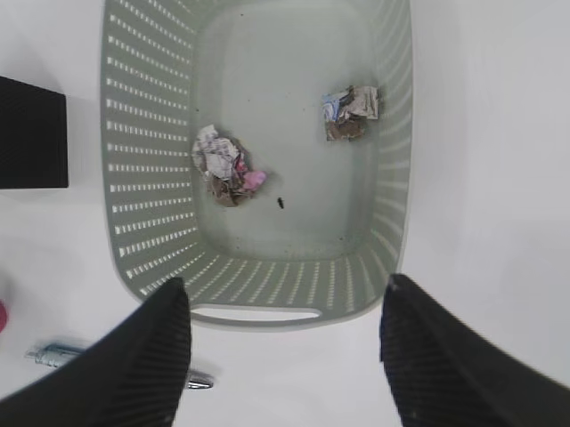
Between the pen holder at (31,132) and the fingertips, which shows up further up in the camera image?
the pen holder at (31,132)
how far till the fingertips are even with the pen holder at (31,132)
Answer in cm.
19.9 cm
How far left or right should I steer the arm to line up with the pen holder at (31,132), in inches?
left 6.7 in
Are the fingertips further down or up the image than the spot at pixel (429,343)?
up
